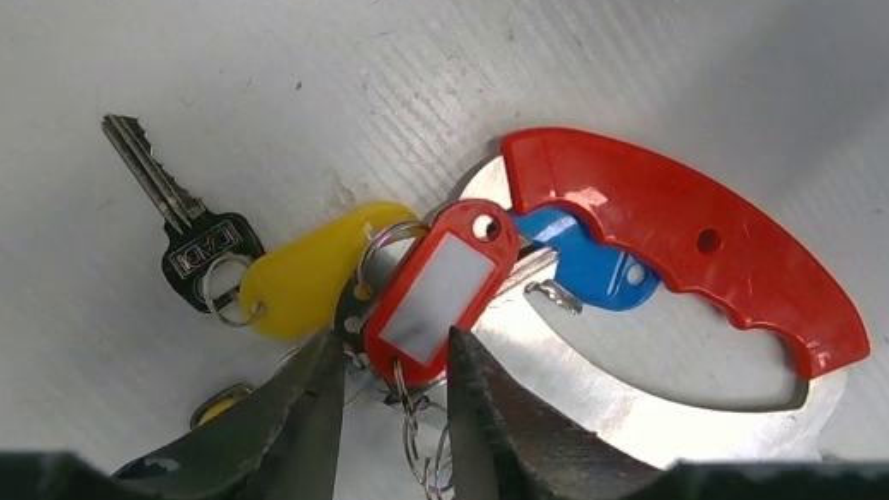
1. Which direction, right or left as seen in the image, should the blue tag at (x=605, y=276) be nudged to get it farther from the yellow tag at (x=300, y=278)?
Right.
2. For someone opposite the camera, to bring the blue tag at (x=605, y=276) closer to the red-tagged key at (x=453, y=273), should I say move it to your left or right?
Right.
3. Which direction word would mislead someone about where the yellow tag at (x=300, y=278) is relative to the red-tagged key at (x=453, y=273), left or right?
Right.
